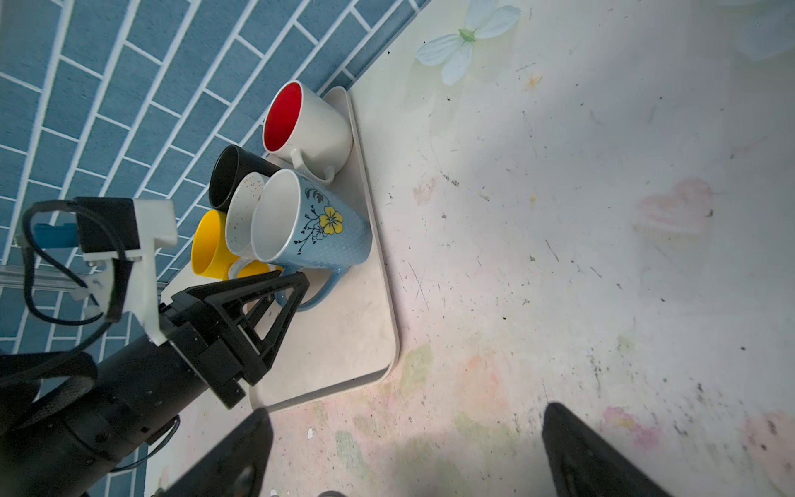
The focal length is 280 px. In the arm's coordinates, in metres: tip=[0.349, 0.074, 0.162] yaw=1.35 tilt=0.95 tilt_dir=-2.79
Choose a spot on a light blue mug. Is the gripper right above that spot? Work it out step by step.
Light blue mug: pixel (307, 230)
Going straight down, the gripper lands at: (521, 380)
Offset right in the picture ~ -0.135 m
Offset up in the picture ~ 0.111 m
Picture right, in the arm's axes = (cos(yaw), sin(yaw)) = (cos(1.35), sin(1.35)) = (0.219, 0.976)
Picture up, in the arm's axes = (-sin(yaw), cos(yaw)) = (-0.976, 0.219)
Move = offset right * picture right + offset up * picture up = -0.135 * (0.219, 0.976) + 0.111 * (-0.976, 0.219) = (-0.138, -0.107) m
Goal = tip + move = (0.349, 0.074) + (-0.138, -0.107) = (0.211, -0.033) m
Length of the move = sqrt((-0.138)**2 + (-0.107)**2) = 0.175 m
Lined up (within 0.02 m)? 0.175 >= 0.02, so no
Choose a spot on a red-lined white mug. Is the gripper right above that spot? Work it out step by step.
Red-lined white mug: pixel (307, 135)
Going straight down, the gripper lands at: (521, 380)
Offset right in the picture ~ -0.186 m
Offset up in the picture ~ 0.240 m
Picture right, in the arm's axes = (cos(yaw), sin(yaw)) = (cos(1.35), sin(1.35)) = (0.219, 0.976)
Picture up, in the arm's axes = (-sin(yaw), cos(yaw)) = (-0.976, 0.219)
Move = offset right * picture right + offset up * picture up = -0.186 * (0.219, 0.976) + 0.240 * (-0.976, 0.219) = (-0.275, -0.129) m
Goal = tip + move = (0.349, 0.074) + (-0.275, -0.129) = (0.074, -0.055) m
Length of the move = sqrt((-0.275)**2 + (-0.129)**2) = 0.304 m
Lined up (within 0.02 m)? 0.304 >= 0.02, so no
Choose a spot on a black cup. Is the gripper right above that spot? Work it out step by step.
Black cup: pixel (244, 166)
Going straight down, the gripper lands at: (521, 380)
Offset right in the picture ~ -0.276 m
Offset up in the picture ~ 0.223 m
Picture right, in the arm's axes = (cos(yaw), sin(yaw)) = (cos(1.35), sin(1.35)) = (0.219, 0.976)
Picture up, in the arm's axes = (-sin(yaw), cos(yaw)) = (-0.976, 0.219)
Move = offset right * picture right + offset up * picture up = -0.276 * (0.219, 0.976) + 0.223 * (-0.976, 0.219) = (-0.278, -0.221) m
Goal = tip + move = (0.349, 0.074) + (-0.278, -0.221) = (0.071, -0.147) m
Length of the move = sqrt((-0.278)**2 + (-0.221)**2) = 0.355 m
Lined up (within 0.02 m)? 0.355 >= 0.02, so no
